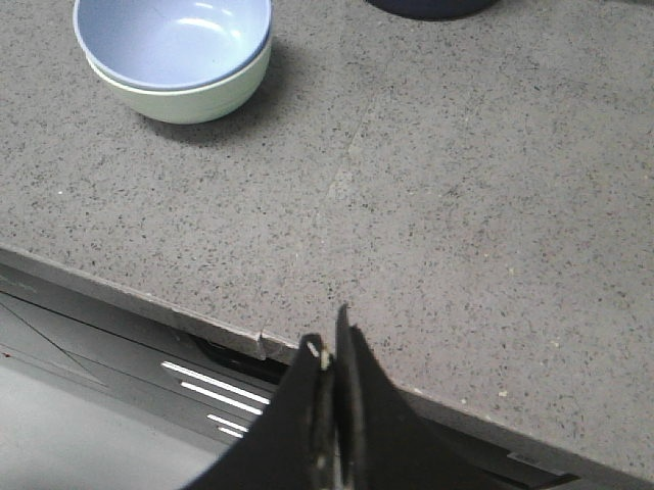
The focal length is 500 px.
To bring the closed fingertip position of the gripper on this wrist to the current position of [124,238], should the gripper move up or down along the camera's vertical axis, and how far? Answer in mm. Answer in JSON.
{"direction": "up", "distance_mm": 28}

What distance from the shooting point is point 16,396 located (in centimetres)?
106.3

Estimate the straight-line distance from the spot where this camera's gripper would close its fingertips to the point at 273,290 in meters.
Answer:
0.202

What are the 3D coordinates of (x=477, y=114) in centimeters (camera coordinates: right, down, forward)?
(12.1, -9.3, 39.6)

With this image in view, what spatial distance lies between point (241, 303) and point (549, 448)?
0.622ft

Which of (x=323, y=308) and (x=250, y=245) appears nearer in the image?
(x=323, y=308)

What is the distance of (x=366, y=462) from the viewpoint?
6.6 centimetres

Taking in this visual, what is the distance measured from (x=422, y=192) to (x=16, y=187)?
288mm

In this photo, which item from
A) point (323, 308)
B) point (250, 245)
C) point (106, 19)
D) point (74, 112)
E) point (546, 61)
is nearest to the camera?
point (323, 308)

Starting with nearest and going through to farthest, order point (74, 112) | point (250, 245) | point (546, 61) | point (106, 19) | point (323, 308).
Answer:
1. point (323, 308)
2. point (250, 245)
3. point (106, 19)
4. point (74, 112)
5. point (546, 61)

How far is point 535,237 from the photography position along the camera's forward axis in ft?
1.098

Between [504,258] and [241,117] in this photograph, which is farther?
[241,117]

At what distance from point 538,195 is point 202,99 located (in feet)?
0.787

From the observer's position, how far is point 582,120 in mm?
392

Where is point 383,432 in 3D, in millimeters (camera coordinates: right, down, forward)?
(9, 29, 74)

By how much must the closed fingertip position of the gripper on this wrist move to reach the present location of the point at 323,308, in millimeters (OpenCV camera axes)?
(-3, 15, 192)

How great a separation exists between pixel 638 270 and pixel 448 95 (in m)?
0.188

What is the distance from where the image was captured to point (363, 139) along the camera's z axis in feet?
1.257

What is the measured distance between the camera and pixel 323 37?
44.9cm

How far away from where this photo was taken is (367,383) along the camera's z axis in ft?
0.289

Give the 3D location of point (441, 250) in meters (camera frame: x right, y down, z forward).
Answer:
(0.078, 0.011, 0.330)

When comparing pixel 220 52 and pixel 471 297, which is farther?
pixel 220 52

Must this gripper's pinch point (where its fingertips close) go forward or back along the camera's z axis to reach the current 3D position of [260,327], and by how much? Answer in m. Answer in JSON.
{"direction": "forward", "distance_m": 0.186}

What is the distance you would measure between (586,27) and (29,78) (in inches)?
19.05

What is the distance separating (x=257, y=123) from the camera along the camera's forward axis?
0.393 meters

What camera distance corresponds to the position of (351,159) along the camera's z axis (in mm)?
372

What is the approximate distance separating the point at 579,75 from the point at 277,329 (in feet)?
1.073
